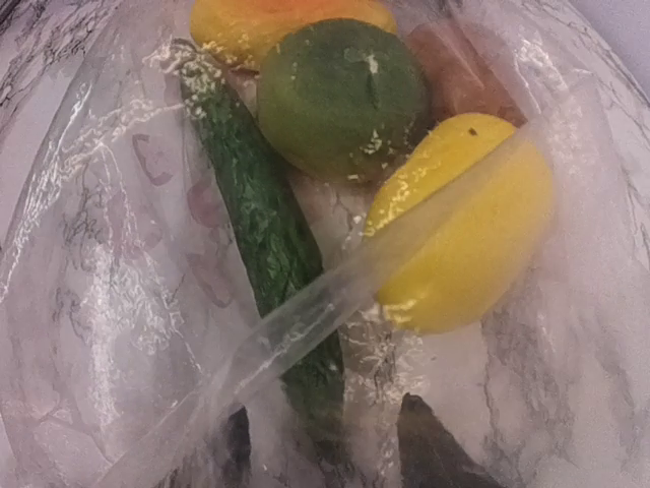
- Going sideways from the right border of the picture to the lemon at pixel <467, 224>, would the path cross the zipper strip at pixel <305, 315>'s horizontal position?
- no
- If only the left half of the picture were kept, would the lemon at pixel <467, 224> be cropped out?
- yes
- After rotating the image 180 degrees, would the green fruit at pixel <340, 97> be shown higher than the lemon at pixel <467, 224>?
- no
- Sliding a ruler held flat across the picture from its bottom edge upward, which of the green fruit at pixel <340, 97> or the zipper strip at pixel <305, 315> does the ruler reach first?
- the zipper strip
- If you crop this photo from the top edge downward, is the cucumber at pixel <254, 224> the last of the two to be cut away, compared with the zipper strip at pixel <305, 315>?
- no
